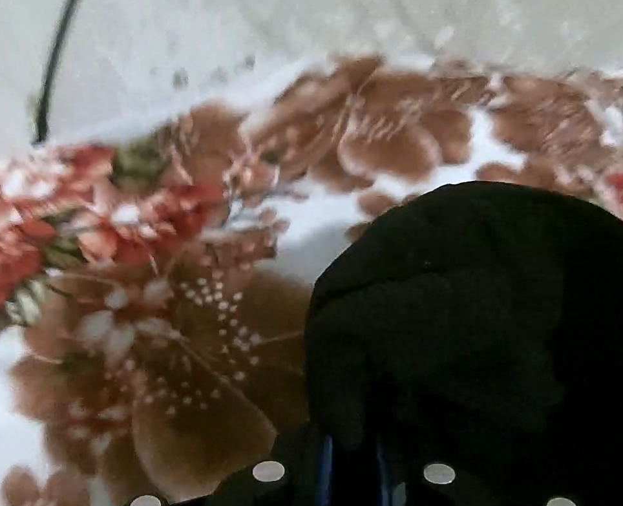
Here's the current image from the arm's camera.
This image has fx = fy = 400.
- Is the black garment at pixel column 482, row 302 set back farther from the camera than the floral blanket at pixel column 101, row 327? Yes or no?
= No
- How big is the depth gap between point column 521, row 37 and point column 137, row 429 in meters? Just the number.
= 0.222
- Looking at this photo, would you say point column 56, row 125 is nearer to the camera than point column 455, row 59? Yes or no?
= Yes
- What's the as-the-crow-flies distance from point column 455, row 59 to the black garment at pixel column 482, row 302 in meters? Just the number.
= 0.367
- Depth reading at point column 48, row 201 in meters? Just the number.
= 0.263
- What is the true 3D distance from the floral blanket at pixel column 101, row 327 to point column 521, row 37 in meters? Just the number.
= 0.553
